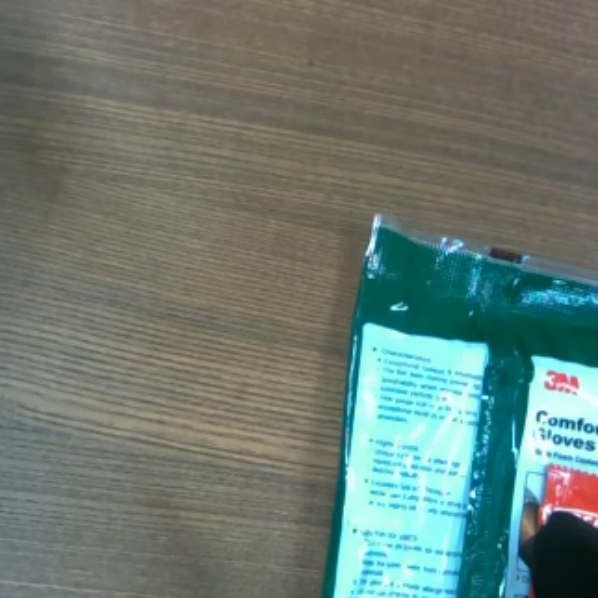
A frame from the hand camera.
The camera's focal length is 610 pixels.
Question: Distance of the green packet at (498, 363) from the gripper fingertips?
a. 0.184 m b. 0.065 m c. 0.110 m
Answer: a

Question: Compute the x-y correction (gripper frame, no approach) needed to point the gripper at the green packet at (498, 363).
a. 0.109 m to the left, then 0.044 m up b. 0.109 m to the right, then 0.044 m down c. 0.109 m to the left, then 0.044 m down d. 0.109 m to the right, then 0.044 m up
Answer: b

